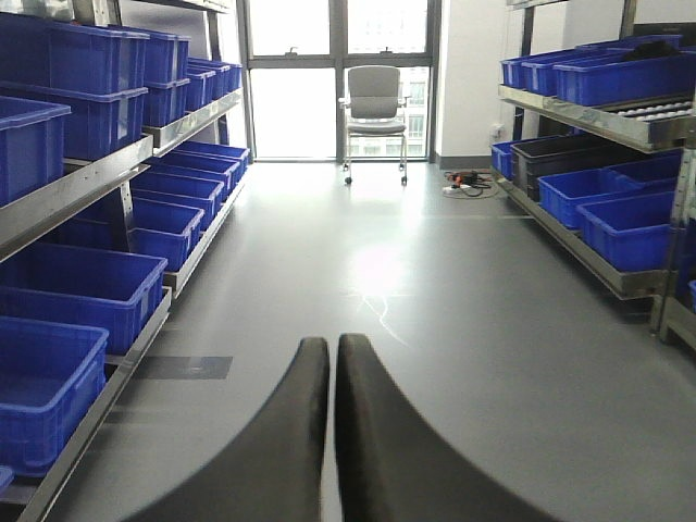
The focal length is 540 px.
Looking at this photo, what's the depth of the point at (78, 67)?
about 4.4 ft
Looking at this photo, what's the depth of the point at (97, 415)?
about 4.2 ft
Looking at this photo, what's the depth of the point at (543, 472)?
about 4.4 ft
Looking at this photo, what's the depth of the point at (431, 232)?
about 10.0 ft
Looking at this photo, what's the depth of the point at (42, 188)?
about 3.5 ft
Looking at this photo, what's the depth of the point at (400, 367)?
about 5.9 ft
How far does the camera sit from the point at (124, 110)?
about 4.9 ft
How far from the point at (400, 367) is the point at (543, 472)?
about 1.9 ft
